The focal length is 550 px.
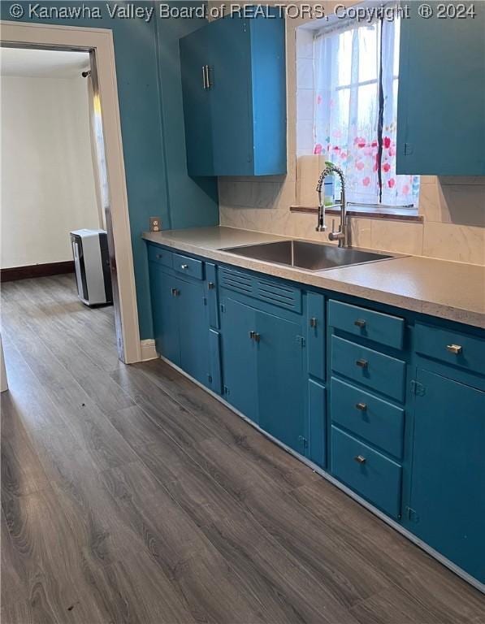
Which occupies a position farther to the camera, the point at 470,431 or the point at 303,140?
the point at 303,140

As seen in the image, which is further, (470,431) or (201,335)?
(201,335)

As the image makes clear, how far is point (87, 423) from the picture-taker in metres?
3.09

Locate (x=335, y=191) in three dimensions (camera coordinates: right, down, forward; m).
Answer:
(0.52, -0.68, 3.13)

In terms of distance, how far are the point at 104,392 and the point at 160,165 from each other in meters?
1.59

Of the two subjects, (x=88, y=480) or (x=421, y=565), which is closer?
(x=421, y=565)

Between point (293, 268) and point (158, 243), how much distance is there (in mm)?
1527

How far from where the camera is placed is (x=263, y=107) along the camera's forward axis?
10.2 ft

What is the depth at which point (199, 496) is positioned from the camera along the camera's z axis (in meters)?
2.38

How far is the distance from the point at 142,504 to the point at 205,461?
0.40 meters

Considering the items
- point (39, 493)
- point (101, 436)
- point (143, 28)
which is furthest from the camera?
point (143, 28)

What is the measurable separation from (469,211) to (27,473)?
2.28m

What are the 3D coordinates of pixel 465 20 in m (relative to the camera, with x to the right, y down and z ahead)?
(0.74, -0.96, 1.83)

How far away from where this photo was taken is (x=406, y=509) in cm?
200

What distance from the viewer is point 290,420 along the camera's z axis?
2580mm

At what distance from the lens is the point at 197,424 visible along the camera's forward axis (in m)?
3.02

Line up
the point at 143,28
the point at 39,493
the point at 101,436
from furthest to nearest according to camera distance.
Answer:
the point at 143,28 > the point at 101,436 > the point at 39,493

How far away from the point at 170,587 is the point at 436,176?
1904mm

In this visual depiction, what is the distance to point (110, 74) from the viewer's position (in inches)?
138

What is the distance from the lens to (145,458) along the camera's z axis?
8.87 feet

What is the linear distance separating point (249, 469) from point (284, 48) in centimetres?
228

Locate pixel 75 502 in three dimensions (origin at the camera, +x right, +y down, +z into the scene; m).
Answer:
(-0.72, 0.81, 2.37)

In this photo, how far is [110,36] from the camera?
11.4 feet
